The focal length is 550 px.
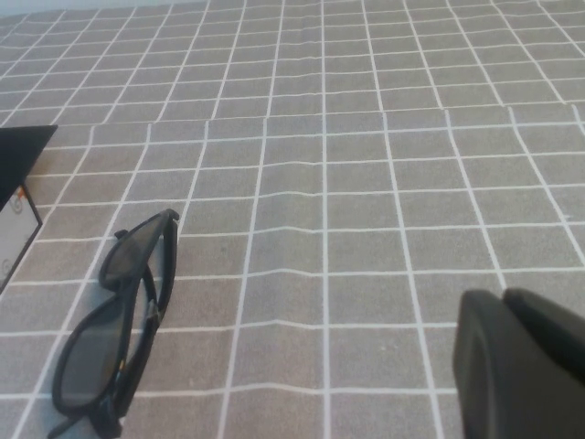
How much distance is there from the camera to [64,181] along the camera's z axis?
418 mm

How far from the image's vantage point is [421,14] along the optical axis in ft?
2.147

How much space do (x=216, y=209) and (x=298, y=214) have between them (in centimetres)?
5.7

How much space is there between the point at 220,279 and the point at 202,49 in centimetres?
36.9

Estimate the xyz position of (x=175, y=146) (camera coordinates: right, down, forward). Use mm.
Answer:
(-90, -64, 450)

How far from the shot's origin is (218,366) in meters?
0.276

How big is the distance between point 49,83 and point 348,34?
0.323 meters

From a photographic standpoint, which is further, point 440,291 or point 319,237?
point 319,237

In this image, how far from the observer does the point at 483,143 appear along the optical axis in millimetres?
427

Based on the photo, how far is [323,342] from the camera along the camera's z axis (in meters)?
0.284

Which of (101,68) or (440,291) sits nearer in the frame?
(440,291)

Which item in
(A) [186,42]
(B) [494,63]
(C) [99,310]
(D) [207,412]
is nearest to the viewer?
(D) [207,412]

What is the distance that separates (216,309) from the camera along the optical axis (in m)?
0.306

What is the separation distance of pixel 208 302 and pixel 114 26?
1.643 feet

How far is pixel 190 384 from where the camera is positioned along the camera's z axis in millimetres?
269

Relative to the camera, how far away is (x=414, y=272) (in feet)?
1.053

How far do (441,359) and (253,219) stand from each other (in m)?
0.155

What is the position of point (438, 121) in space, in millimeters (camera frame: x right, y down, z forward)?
(127, -87, 458)

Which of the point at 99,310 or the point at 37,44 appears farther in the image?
the point at 37,44

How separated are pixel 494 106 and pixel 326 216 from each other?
8.12 inches

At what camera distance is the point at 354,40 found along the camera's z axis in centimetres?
60.5

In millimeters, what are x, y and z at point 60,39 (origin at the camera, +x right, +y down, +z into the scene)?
(-265, -220, 657)

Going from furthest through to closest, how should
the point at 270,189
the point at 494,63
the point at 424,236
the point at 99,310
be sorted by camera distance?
1. the point at 494,63
2. the point at 270,189
3. the point at 424,236
4. the point at 99,310
